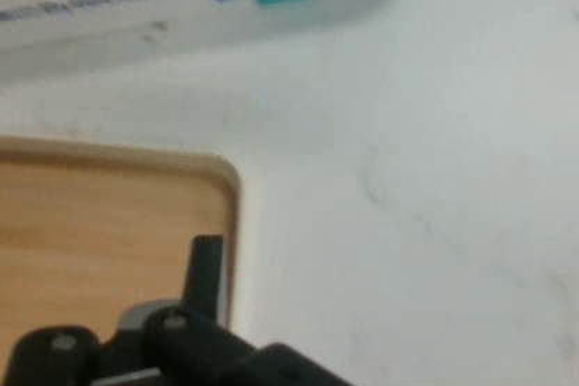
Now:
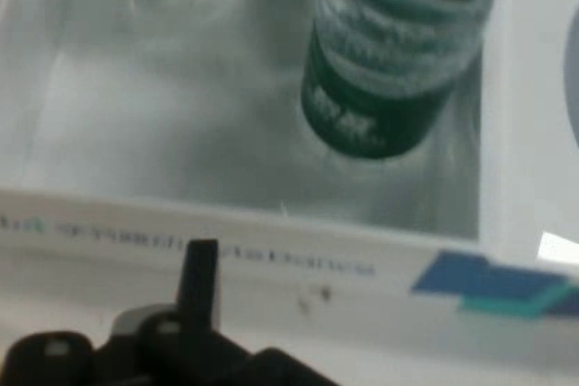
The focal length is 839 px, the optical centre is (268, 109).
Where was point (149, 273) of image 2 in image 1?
[27, 51]
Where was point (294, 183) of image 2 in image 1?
out of view
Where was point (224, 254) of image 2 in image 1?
[70, 9]
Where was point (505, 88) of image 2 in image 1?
out of view
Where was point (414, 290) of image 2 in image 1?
out of view
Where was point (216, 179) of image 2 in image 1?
out of view
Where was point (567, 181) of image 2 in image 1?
out of view
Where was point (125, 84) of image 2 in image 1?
out of view
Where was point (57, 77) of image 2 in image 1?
out of view
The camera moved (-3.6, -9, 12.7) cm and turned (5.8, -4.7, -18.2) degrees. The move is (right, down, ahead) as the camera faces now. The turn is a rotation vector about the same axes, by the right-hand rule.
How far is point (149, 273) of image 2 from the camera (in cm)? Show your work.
Same point in image 1: (27, 51)
Lens distortion: small
Without the rotation = (27, 51) rotated by (-5.8, 4.7, 18.2) degrees = (116, 75)
Shift in y = 75 - 273 = -198 px
Pixels from centre = 75 - 109 = -34 px
Depth = (focal length * move down - pixels from centre * move ahead) / shift = (839 * (-9) - (-34) * 12.7) / (-198) = (-7551 - (-431.8)) / (-198) = -7119.2 / (-198) = 36.0 cm
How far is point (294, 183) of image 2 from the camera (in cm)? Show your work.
Same point in image 1: out of view, so can't triangulate
Depth by eye ~ 38.0 cm
